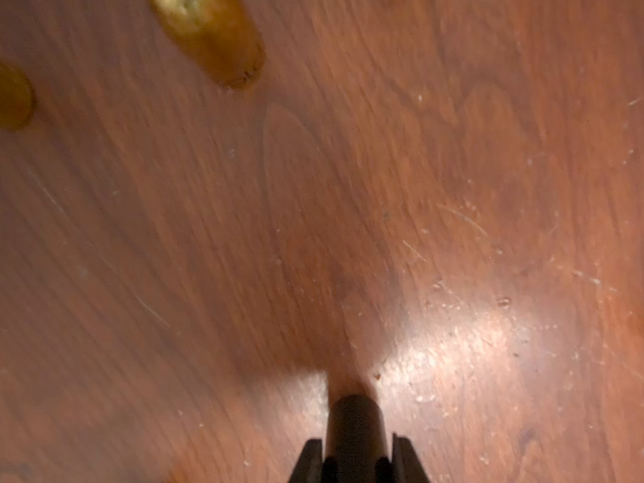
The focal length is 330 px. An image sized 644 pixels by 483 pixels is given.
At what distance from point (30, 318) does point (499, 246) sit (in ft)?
0.52

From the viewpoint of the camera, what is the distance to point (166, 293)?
11.8 cm

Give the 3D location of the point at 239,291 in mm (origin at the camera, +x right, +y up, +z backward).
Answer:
(-27, -16, -117)

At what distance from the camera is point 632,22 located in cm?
9.9

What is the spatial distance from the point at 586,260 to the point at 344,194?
0.295 ft

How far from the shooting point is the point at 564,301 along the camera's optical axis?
0.11m

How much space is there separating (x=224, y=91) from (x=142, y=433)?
11.5 cm

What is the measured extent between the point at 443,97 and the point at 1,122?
127 millimetres

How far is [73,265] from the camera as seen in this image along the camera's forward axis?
0.12 m

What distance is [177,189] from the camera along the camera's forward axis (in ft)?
0.37

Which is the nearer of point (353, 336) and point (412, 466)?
point (412, 466)

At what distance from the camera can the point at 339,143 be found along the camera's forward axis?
108mm

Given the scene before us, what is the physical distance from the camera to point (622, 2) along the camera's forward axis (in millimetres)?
99

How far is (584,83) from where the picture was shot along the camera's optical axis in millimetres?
102

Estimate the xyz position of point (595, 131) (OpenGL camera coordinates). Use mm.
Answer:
(92, 34, -104)

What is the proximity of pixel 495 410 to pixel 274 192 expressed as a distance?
0.367 ft

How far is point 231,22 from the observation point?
0.08m

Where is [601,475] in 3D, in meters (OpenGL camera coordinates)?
(0.118, -0.092, -0.123)

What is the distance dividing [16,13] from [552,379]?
0.671ft

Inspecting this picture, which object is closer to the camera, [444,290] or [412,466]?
[412,466]

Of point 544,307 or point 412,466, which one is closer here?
point 412,466
